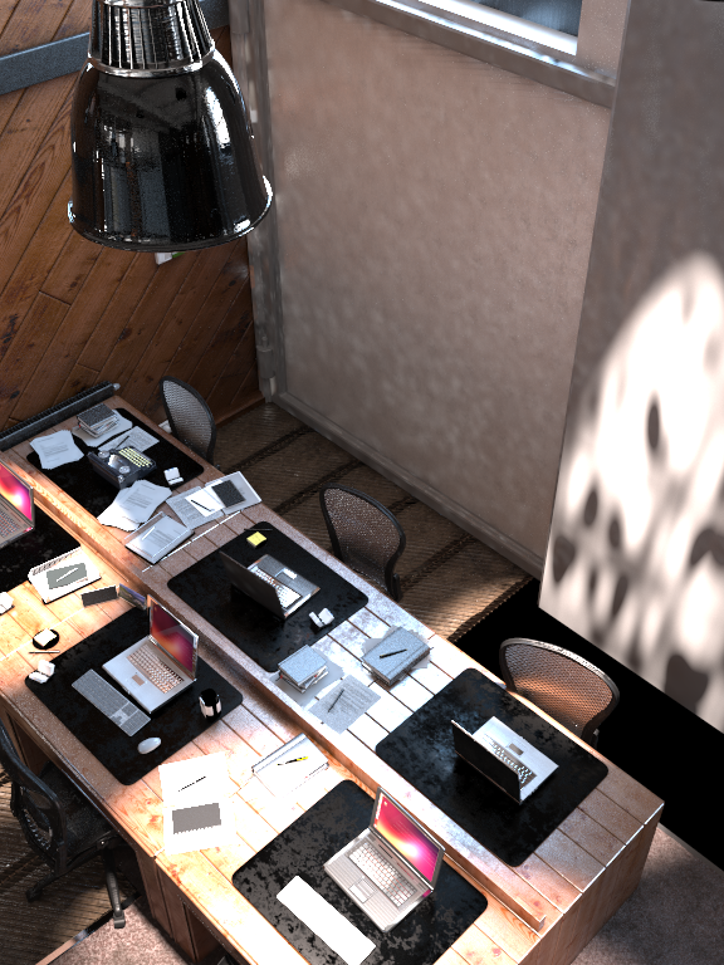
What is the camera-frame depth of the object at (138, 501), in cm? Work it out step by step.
Edges: (153, 483), (124, 516)
True size across the line of sight ≈ 24.7 cm
Size in the image = √((153 − 124)² + (516 − 483)²) = 44 px
Focal length ≈ 1110 px
Depth = focal length × true size / size in the image = 1110 × 24.7 / 44 = 623.1 cm
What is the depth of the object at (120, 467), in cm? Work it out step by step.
Edges: (94, 470), (154, 463)
True size across the line of sight ≈ 34.3 cm
Size in the image = √((154 − 94)² + (470 − 463)²) = 60 px
Depth = focal length × true size / size in the image = 1110 × 34.3 / 60 = 634.5 cm
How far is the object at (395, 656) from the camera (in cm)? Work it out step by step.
Edges: (374, 676), (418, 634)
True size across the line of sight ≈ 29.9 cm
Size in the image = √((418 − 374)² + (676 − 634)²) = 61 px
Depth = focal length × true size / size in the image = 1110 × 29.9 / 61 = 544.1 cm
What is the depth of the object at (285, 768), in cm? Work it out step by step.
Edges: (266, 789), (313, 743)
True size across the line of sight ≈ 28.9 cm
Size in the image = √((313 − 266)² + (789 − 743)²) = 66 px
Depth = focal length × true size / size in the image = 1110 × 28.9 / 66 = 486.0 cm
